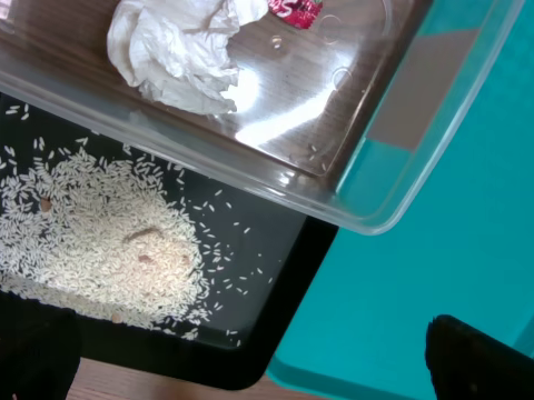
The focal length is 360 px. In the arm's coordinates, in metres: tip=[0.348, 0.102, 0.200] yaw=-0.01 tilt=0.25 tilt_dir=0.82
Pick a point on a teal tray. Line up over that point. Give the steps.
Teal tray: at (485, 259)
Spot straight below the gripper: (211, 175)
Offset right in the picture ≈ 0.274 m
Offset up in the picture ≈ -0.092 m
Picture right, in the arm's axes = (cos(yaw), sin(yaw)) = (cos(-0.01), sin(-0.01)) = (1.000, -0.010)
Picture up, in the arm's axes = (-sin(yaw), cos(yaw)) = (0.010, 1.000)
Move = offset right × picture right + offset up × picture up = 0.274 × (1.000, -0.010) + (-0.092) × (0.010, 1.000) = (0.273, -0.095) m
New position = tip + move = (0.348, 0.102) + (0.273, -0.095) = (0.621, 0.007) m
Distance to move = √(0.273² + (-0.095)²) = 0.289 m
Lined up to begin with (within 0.02 m)? 0.289 ≥ 0.02, so no
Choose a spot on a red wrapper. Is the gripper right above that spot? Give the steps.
Red wrapper: at (303, 17)
Spot straight below the gripper: (211, 175)
Offset right in the picture ≈ 0.066 m
Offset up in the picture ≈ 0.117 m
Picture right, in the arm's axes = (cos(yaw), sin(yaw)) = (cos(-0.01), sin(-0.01)) = (1.000, -0.010)
Picture up, in the arm's axes = (-sin(yaw), cos(yaw)) = (0.010, 1.000)
Move = offset right × picture right + offset up × picture up = 0.066 × (1.000, -0.010) + 0.117 × (0.010, 1.000) = (0.067, 0.116) m
New position = tip + move = (0.348, 0.102) + (0.067, 0.116) = (0.415, 0.218) m
Distance to move = √(0.067² + 0.116²) = 0.134 m
Lined up (within 0.02 m)? 0.134 ≥ 0.02, so no
